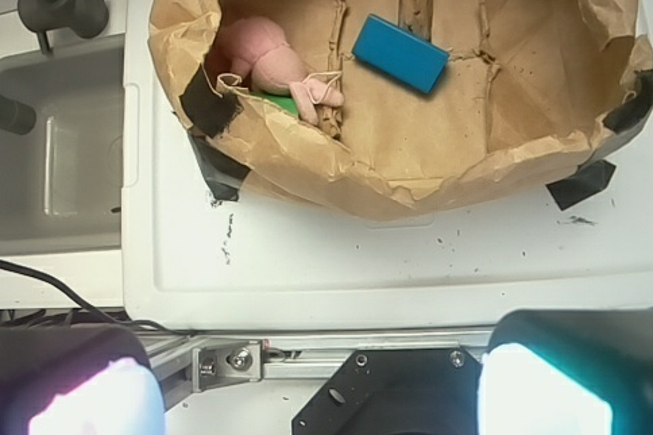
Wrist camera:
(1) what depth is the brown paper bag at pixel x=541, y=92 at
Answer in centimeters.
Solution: The brown paper bag at pixel x=541, y=92 sits about 29.4 centimeters away.
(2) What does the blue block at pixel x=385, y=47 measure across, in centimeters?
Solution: I'd say 2.9 centimeters.
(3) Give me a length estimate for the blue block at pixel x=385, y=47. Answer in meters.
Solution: 0.061 meters or so.
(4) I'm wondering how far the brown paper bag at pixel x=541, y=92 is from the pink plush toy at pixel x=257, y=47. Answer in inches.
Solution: The distance is about 7.6 inches.
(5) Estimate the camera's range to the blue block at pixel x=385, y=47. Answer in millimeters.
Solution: I'd say 299 millimeters.
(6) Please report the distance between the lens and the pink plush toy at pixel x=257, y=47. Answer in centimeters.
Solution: The pink plush toy at pixel x=257, y=47 sits about 29.7 centimeters away.
